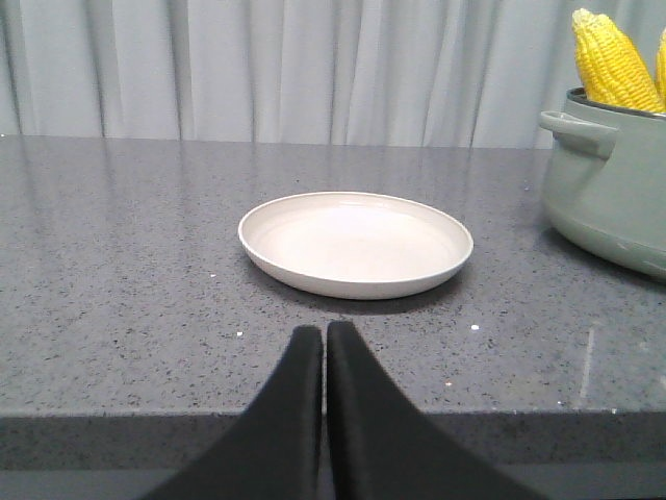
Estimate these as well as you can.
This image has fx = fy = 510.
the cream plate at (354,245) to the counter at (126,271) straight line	194 mm
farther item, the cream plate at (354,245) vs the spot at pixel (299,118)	the spot at pixel (299,118)
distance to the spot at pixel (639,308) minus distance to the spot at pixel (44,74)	-420 mm
